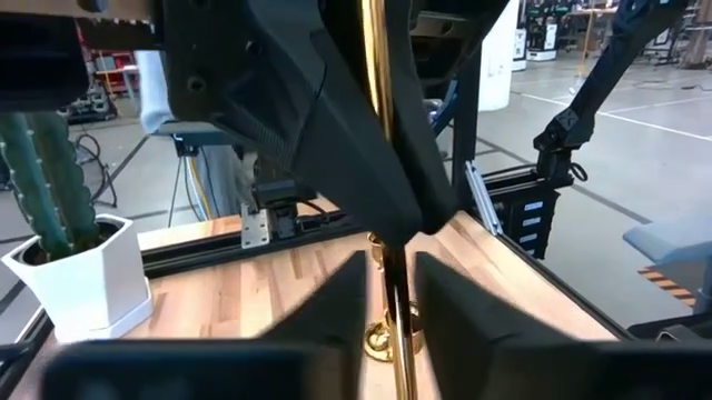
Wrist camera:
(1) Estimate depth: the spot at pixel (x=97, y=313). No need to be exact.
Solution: Around 47 centimetres.
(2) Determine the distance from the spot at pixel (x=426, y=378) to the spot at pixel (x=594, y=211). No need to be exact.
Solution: My estimate is 229 centimetres.
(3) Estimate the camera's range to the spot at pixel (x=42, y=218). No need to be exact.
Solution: Approximately 43 centimetres.
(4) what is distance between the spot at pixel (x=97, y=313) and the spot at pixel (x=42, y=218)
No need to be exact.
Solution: Close to 14 centimetres.
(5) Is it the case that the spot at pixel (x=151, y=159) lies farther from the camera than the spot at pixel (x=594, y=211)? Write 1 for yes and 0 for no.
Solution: 1
